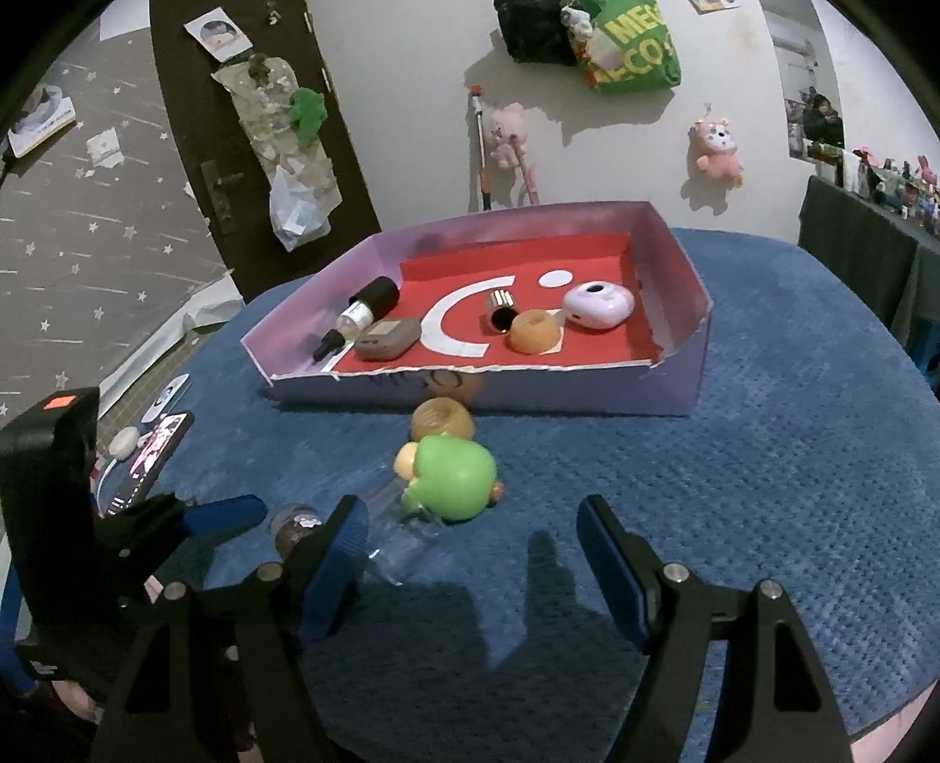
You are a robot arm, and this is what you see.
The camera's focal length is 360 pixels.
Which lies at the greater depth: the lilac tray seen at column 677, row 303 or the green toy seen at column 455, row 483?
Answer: The lilac tray
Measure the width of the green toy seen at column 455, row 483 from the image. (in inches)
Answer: 1.4 in
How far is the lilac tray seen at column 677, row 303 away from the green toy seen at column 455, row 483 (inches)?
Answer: 7.1 in
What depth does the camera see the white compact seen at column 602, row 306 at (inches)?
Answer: 9.0 in
